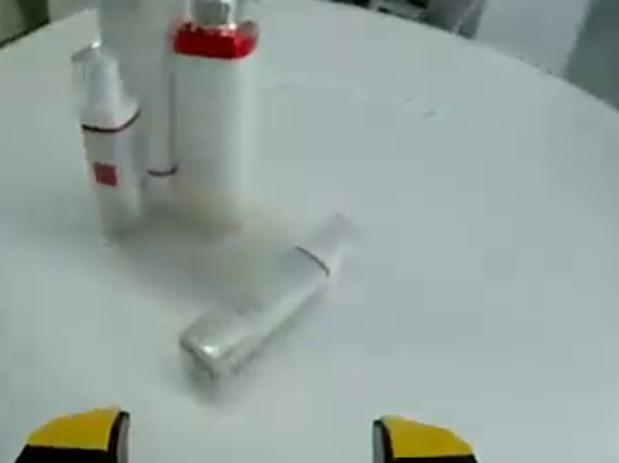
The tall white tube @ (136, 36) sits 6.7 in from the camera.
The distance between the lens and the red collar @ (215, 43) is 6.6 in.
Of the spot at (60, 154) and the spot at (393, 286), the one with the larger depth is the spot at (60, 154).
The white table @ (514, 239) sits 12.1 in from the camera.
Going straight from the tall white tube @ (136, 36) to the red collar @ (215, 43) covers 1.8 in.
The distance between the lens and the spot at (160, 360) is 7.2 in.
